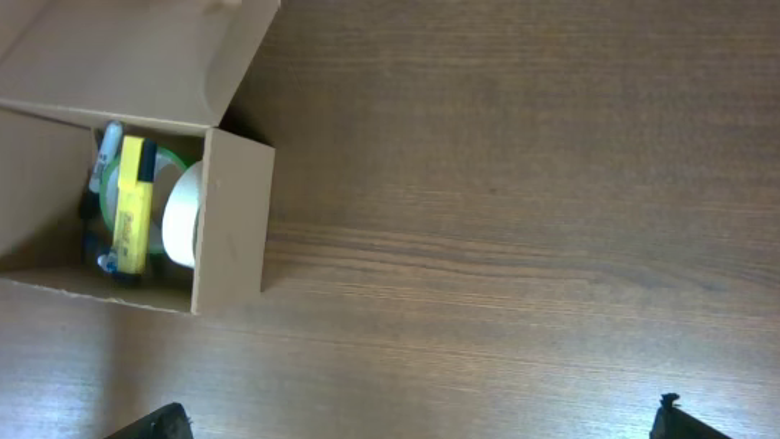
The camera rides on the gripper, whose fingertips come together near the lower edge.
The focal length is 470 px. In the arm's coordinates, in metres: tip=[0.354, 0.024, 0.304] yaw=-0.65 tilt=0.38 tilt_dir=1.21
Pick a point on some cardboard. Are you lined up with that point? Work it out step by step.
Cardboard: pixel (78, 64)
Where the gripper would land: (464, 274)
Gap right in the picture ~ -0.296 m
Gap up in the picture ~ 0.165 m
Picture right, in the arm's axes = (cos(yaw), sin(yaw)) = (cos(-0.65), sin(-0.65)) = (0.796, -0.605)
Picture up, in the arm's axes = (-sin(yaw), cos(yaw)) = (0.605, 0.796)
Move = gap right * picture right + gap up * picture up = -0.296 * (0.796, -0.605) + 0.165 * (0.605, 0.796) = (-0.136, 0.310) m
Target = tip + move = (0.354, 0.024) + (-0.136, 0.310) = (0.218, 0.334) m
Length of the move = sqrt((-0.136)**2 + 0.310**2) = 0.339 m
Lined up (within 0.02 m)? 0.339 >= 0.02, so no
